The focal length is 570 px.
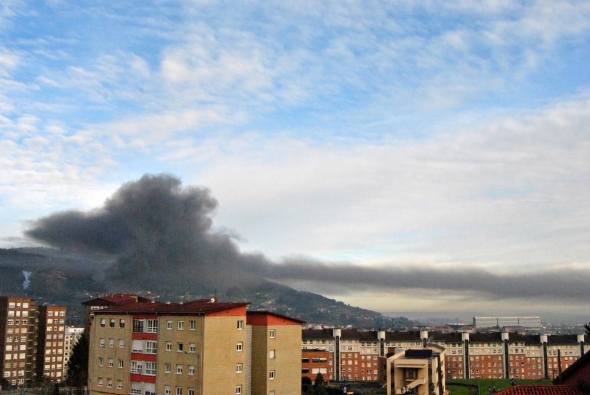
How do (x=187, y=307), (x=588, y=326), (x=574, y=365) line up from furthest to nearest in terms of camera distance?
(x=187, y=307)
(x=588, y=326)
(x=574, y=365)

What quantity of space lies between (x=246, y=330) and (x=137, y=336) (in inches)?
464

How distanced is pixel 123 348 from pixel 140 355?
321 cm

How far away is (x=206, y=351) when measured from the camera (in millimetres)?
55250

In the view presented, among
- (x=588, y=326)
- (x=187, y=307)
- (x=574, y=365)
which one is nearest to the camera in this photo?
(x=574, y=365)

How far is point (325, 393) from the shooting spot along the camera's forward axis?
258 ft

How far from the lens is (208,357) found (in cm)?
5531

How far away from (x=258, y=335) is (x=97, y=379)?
19.3 meters

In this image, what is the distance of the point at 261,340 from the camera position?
61.2 metres

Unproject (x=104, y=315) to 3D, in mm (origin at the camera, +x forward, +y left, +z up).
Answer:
(65625, 22121, -13676)

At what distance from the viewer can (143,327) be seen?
61.0m

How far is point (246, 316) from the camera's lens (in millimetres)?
61656

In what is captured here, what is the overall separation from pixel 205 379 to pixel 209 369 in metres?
1.03

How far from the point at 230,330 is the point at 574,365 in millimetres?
33738

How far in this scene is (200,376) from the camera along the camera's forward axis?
54.5 metres

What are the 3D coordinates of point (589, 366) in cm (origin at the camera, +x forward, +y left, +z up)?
(3244, -1685, -970)

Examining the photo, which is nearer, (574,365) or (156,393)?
(574,365)

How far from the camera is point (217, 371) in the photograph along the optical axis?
184 ft

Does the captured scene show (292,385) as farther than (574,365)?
Yes

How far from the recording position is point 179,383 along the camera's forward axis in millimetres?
56156

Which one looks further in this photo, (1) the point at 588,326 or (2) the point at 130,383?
(2) the point at 130,383

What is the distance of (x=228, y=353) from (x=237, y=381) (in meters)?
3.18

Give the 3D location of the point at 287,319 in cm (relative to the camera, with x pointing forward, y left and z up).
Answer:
(6384, 83, -1370)
